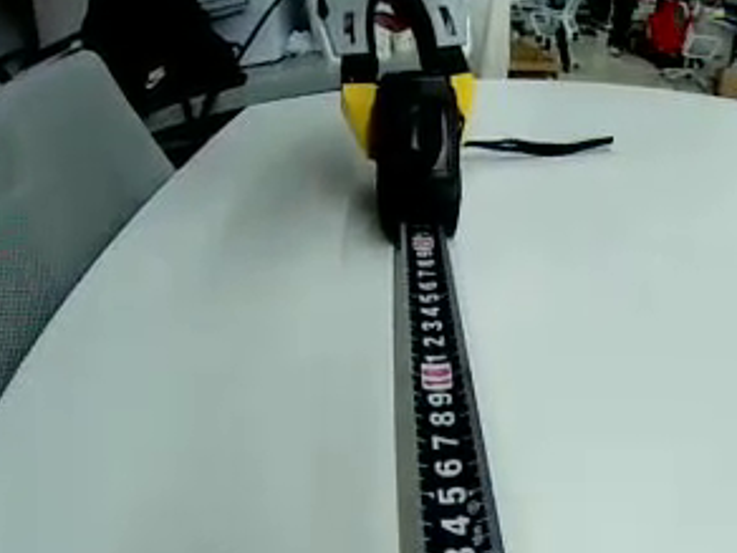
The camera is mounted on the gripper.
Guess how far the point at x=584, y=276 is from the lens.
24.9 centimeters
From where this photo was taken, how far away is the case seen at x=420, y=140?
27.3 centimeters
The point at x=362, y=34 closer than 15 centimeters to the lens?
no
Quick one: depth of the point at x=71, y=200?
37.9 centimeters
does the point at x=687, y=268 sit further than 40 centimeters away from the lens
no
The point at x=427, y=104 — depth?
27.3 centimeters
